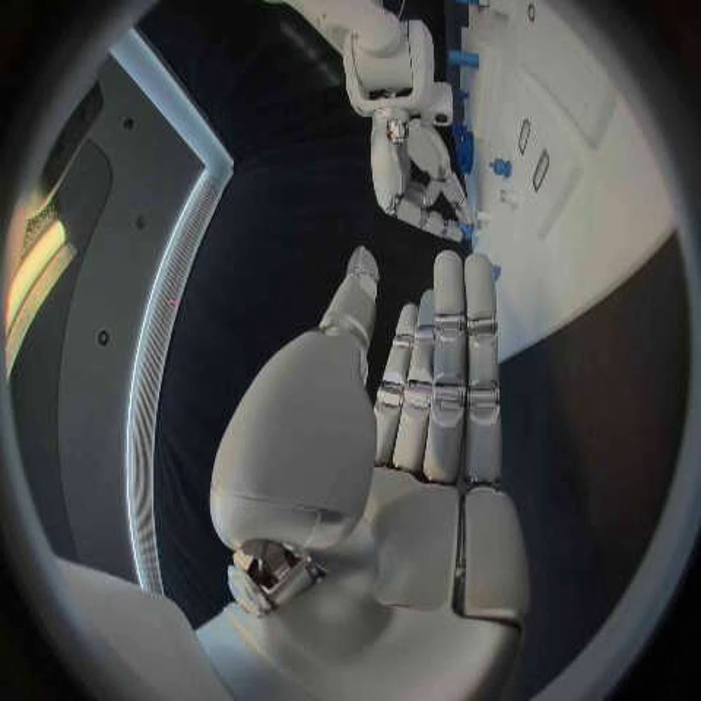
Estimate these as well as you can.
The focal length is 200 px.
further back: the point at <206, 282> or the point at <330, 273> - The point at <206, 282>.
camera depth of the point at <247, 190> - 117.1 cm.
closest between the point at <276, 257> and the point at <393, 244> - The point at <393, 244>.
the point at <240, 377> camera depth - 82.8 cm.
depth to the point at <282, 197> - 100.8 cm.
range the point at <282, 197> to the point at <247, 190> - 46.2 cm.
